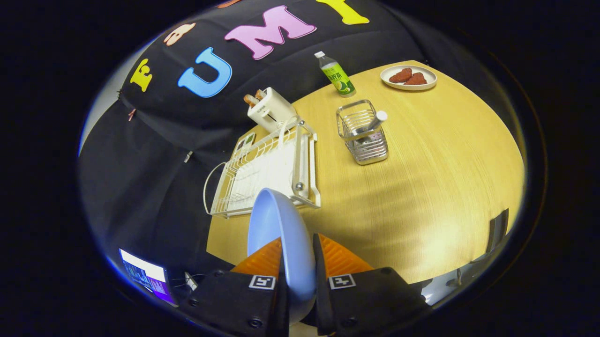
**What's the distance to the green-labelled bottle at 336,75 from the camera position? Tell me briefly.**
That's 0.361 metres.

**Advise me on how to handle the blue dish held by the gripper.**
Keep a steady, gentle grip on its rim and lower it slowly so it doesn't slip or knock anything.

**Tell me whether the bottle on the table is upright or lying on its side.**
Standing upright

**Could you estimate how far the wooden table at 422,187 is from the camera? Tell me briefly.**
Its depth is about 0.197 metres.

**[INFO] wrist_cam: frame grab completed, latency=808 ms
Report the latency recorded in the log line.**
The recorded latency is 808 ms.

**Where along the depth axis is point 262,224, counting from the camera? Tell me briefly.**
0.225 metres from the camera.

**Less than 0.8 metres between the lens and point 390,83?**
Yes.

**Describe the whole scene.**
A two-fingered gripper holds a blue dish near a wooden table. On the table are a white dish rack, a metal wire basket, a bottle with a green label and a white plate with reddish-brown items on it. Behind the table, large colourful letters are fixed to a black cloth.

